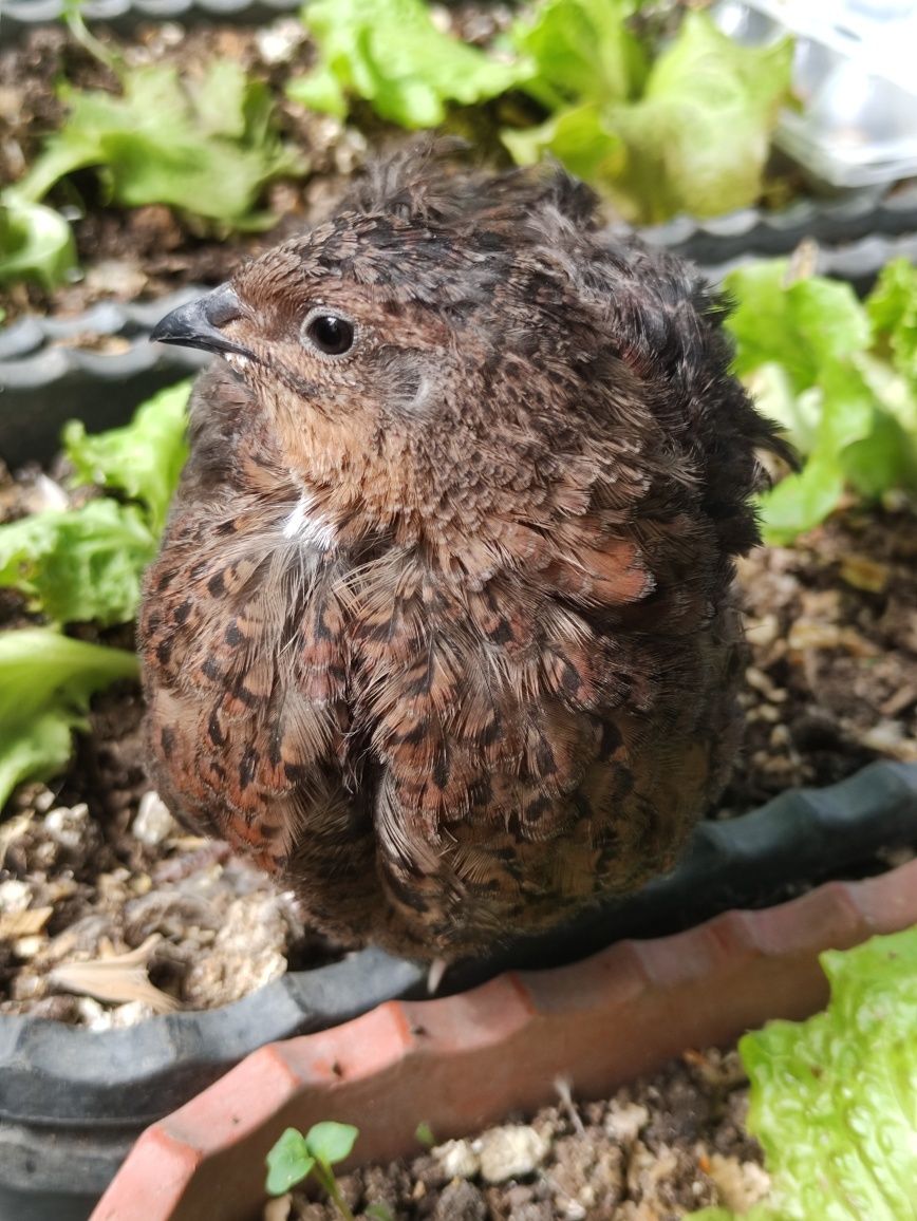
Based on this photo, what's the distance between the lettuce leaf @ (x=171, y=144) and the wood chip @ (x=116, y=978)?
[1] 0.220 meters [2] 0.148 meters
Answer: 1
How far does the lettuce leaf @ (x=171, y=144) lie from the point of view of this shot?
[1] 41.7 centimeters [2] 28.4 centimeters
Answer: 1
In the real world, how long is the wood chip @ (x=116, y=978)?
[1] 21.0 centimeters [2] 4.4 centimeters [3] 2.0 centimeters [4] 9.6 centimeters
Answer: 3
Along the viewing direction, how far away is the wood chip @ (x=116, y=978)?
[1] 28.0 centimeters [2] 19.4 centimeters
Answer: 1
